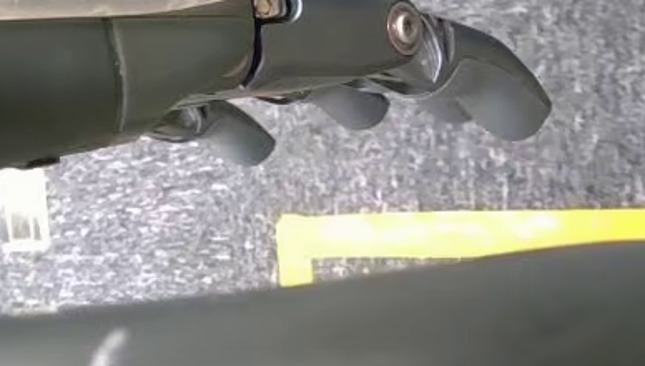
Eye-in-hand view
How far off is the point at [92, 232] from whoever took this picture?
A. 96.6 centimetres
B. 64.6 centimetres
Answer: A
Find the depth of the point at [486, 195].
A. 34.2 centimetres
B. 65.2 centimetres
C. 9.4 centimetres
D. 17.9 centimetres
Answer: B
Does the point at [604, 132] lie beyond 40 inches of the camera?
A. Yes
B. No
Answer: B
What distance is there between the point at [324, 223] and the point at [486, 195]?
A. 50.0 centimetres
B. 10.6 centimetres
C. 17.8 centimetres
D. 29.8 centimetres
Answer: C
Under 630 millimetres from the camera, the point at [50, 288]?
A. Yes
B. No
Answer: B
